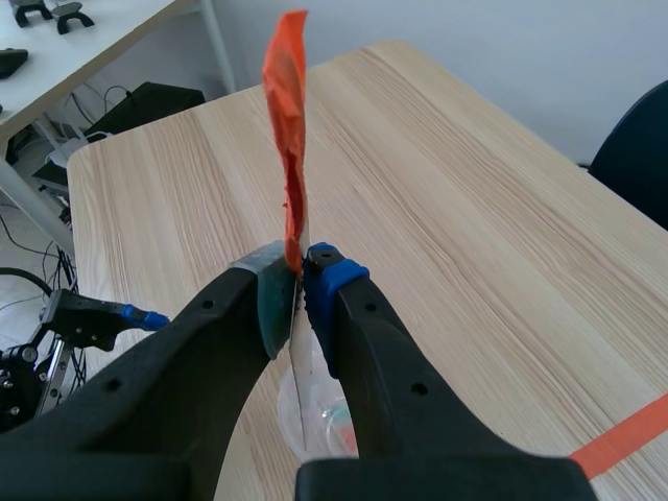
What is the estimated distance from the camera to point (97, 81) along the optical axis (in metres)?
1.35

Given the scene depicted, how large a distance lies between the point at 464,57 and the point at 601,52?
0.916 feet

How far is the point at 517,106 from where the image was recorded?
97.6cm

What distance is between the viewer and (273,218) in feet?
1.66

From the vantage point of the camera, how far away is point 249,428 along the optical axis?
35.5 cm

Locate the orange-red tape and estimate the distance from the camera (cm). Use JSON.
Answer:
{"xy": [288, 136], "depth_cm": 8.7}

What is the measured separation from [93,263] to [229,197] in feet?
0.59

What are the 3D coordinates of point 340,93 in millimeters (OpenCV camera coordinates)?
(0, -251, 659)

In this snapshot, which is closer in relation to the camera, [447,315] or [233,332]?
[233,332]

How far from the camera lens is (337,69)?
70.3cm

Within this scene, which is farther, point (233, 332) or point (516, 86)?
point (516, 86)

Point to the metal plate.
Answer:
[299, 381]

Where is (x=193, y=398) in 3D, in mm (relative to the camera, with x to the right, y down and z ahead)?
(-27, 28, 75)

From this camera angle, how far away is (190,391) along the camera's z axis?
0.244 ft

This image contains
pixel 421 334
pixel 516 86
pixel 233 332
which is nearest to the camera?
pixel 233 332

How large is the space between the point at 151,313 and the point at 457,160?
41.2cm

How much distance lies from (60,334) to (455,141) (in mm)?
500

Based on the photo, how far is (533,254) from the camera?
439 mm

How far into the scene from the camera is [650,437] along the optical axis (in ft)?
1.05
